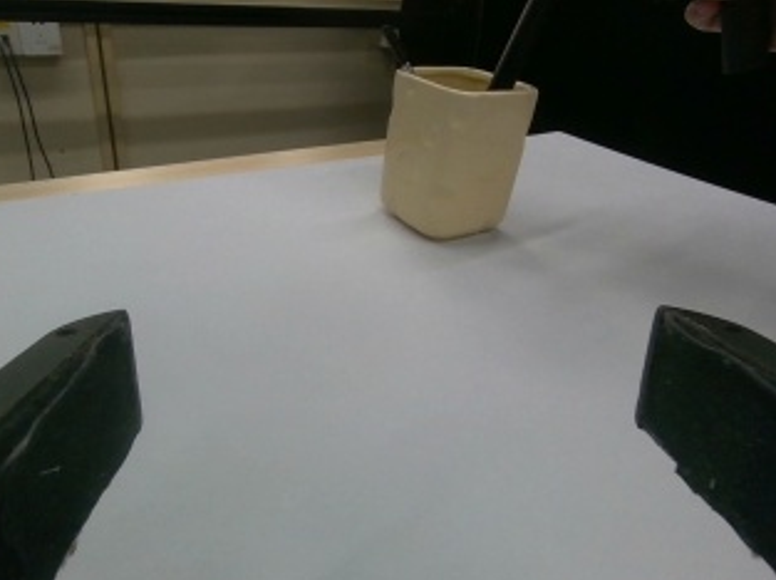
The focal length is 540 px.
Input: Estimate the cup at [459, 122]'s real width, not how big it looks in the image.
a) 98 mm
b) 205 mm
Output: a)
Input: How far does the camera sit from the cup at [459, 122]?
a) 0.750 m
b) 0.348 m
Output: b)
